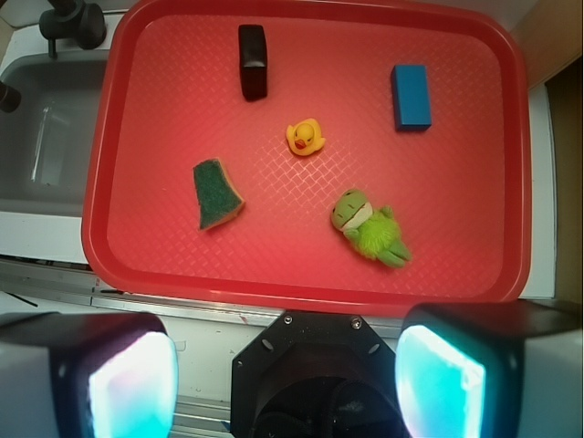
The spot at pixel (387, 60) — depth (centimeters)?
~29.5 centimeters

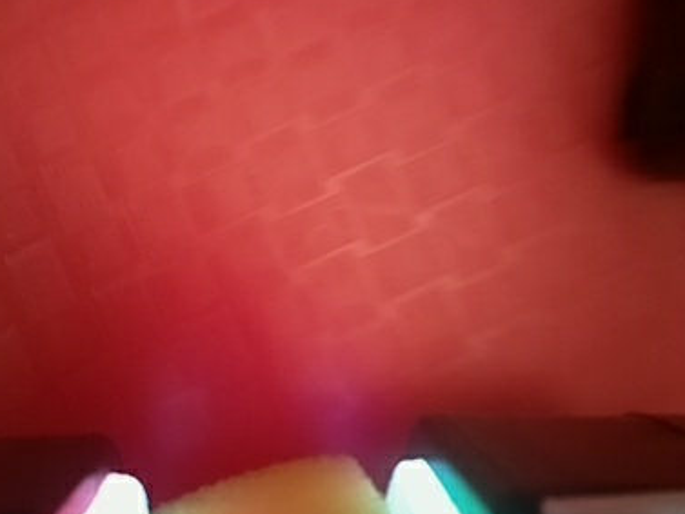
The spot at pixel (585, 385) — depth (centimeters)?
~9.2 centimeters

